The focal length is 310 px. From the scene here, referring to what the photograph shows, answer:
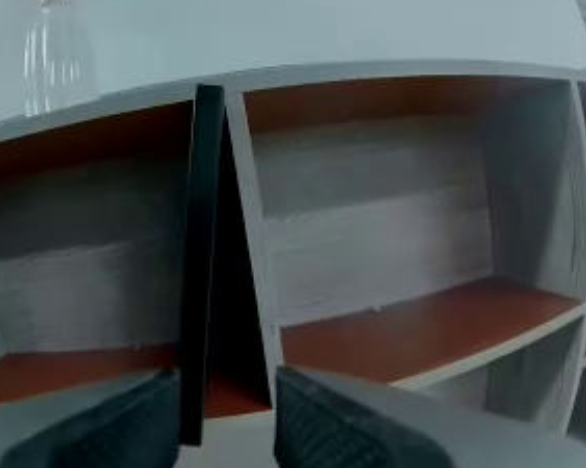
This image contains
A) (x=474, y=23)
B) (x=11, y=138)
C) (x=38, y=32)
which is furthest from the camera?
(x=474, y=23)

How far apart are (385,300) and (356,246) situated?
0.235ft

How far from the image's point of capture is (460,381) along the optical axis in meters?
0.379

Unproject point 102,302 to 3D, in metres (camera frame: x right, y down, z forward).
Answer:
(-0.196, 0.076, 0.288)

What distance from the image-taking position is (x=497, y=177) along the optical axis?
0.350 metres

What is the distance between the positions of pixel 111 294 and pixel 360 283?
265 millimetres

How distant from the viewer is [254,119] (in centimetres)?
23.9

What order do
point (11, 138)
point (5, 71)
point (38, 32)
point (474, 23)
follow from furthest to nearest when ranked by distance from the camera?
1. point (474, 23)
2. point (5, 71)
3. point (38, 32)
4. point (11, 138)

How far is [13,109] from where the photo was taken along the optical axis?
23.8cm

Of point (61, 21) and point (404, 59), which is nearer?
point (61, 21)

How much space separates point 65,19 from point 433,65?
28.4cm

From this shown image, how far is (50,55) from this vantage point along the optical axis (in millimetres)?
173

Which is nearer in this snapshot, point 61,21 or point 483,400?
point 61,21

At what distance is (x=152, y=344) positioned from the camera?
11.96 inches

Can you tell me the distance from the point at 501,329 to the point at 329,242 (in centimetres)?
18.1

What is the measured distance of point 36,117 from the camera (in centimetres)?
14.1

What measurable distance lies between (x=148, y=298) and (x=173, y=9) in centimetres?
31.2

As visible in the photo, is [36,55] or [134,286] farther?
[134,286]

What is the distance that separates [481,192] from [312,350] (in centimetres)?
27.6

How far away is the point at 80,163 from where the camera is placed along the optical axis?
0.263 m

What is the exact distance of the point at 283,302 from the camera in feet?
1.071

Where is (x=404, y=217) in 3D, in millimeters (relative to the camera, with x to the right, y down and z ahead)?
(122, -17, 347)

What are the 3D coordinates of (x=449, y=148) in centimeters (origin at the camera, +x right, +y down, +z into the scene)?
(18.5, -9.5, 35.3)
